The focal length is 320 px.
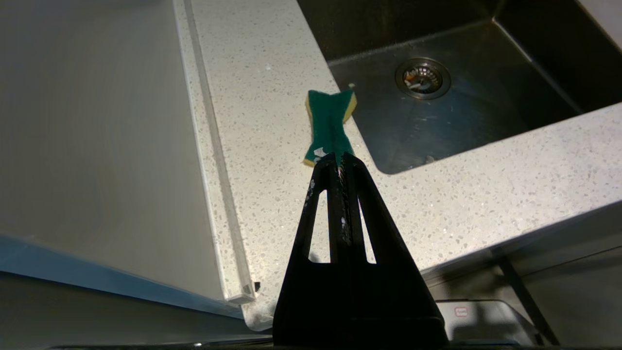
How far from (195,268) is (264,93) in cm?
24.6

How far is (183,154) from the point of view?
260mm

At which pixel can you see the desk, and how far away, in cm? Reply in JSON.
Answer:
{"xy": [272, 97], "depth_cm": 38.6}

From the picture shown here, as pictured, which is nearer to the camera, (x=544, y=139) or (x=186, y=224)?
(x=186, y=224)

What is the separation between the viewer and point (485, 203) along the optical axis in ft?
1.023

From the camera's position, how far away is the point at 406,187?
323 millimetres

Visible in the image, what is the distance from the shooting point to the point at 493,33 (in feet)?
2.353

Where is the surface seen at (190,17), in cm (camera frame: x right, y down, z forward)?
(-17.0, -23.2, 44.8)

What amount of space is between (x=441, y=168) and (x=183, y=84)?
28.5cm

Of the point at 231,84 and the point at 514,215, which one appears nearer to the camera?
the point at 514,215

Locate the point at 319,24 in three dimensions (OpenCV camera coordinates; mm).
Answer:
(21, -316, 636)

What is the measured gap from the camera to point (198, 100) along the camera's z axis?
1.101ft

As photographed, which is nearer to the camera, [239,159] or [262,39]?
[239,159]

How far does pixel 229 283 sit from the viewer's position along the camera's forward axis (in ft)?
0.829

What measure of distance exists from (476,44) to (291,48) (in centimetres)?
50.7

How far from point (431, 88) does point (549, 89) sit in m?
0.233

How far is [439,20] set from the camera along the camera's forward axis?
69.7 centimetres

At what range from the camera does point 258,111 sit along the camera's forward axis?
378 mm

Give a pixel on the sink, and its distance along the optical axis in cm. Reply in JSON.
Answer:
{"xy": [437, 116], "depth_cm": 62.2}
